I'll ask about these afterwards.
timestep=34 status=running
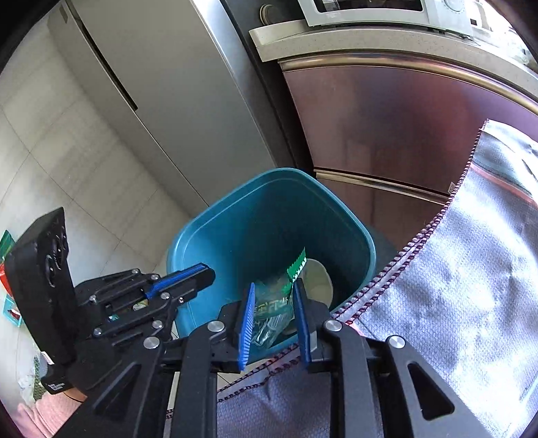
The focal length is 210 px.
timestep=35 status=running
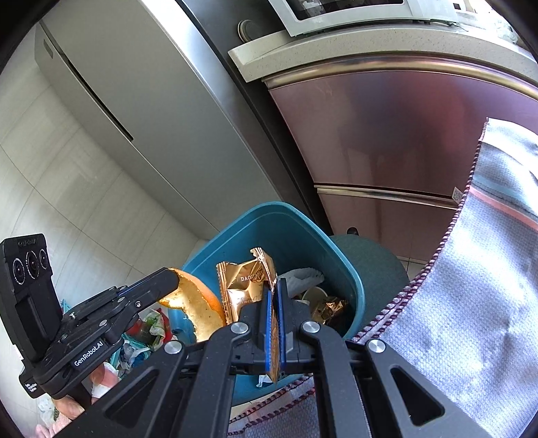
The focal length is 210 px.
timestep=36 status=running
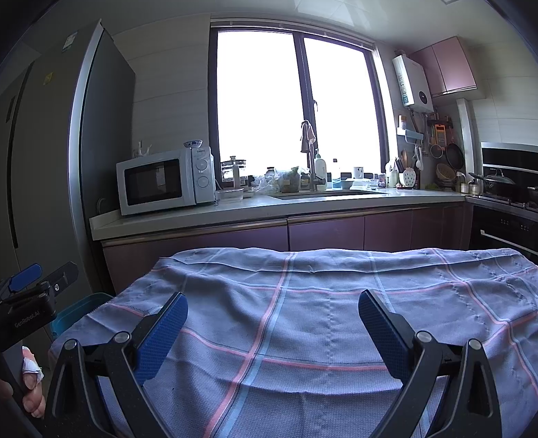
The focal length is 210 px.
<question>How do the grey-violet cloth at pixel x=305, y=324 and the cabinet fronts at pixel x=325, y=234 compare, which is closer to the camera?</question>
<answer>The grey-violet cloth.</answer>
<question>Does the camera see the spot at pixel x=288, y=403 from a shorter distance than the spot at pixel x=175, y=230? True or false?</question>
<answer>True.</answer>
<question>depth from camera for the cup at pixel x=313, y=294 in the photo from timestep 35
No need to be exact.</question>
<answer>0.27 meters.</answer>
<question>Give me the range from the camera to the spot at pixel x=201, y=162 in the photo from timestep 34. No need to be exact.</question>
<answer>0.69 meters.</answer>
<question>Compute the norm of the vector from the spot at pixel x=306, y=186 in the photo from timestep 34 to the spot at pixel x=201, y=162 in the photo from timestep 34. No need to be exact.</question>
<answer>0.56 meters.</answer>
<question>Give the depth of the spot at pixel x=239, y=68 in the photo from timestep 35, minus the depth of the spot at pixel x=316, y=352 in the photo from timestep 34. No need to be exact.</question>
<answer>0.29 meters.</answer>
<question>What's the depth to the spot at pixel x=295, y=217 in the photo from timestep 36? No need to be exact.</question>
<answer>0.75 meters.</answer>
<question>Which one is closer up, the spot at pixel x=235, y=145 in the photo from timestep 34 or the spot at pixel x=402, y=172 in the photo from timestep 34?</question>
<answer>The spot at pixel x=402, y=172 in the photo from timestep 34.</answer>
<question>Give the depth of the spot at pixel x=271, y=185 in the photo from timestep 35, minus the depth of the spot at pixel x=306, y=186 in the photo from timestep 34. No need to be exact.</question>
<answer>0.29 meters.</answer>
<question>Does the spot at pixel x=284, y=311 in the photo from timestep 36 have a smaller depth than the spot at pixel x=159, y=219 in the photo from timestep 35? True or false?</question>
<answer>True.</answer>
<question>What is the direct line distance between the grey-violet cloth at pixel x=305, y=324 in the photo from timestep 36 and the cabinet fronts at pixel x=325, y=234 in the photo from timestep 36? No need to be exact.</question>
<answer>0.58 meters.</answer>
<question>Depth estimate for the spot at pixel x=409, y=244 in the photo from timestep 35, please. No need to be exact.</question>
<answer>0.57 meters.</answer>
